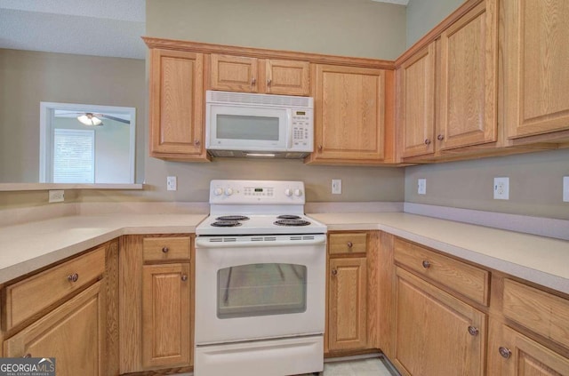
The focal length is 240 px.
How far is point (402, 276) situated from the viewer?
4.50ft

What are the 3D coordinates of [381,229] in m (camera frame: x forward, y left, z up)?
(1.55, -0.62, -0.27)

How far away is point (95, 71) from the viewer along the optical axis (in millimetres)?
2902

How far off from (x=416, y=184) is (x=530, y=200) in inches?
34.1

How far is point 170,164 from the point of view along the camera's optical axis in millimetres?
1950

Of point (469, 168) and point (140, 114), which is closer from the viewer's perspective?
point (469, 168)

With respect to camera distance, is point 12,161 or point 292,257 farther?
point 12,161

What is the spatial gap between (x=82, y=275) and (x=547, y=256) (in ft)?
5.86

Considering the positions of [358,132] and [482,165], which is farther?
[358,132]

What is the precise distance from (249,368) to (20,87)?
3.76 meters

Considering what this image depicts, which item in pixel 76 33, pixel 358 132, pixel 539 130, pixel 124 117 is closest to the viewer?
pixel 539 130

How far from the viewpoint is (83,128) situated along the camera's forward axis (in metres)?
4.54

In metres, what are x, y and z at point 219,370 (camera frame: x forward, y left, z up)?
(1.37, 0.37, -1.02)

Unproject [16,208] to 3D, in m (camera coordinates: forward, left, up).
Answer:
(1.36, 1.49, -0.11)

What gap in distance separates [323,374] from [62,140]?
18.3 feet

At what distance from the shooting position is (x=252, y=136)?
169cm

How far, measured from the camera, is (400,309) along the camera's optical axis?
1399mm

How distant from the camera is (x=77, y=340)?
103 centimetres

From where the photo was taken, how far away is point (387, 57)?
2.24 metres

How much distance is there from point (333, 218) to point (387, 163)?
0.64 metres

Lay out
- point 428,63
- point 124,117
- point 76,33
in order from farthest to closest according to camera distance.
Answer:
point 124,117
point 76,33
point 428,63

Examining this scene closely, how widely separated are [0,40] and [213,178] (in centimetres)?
288

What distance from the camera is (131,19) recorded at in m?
2.27
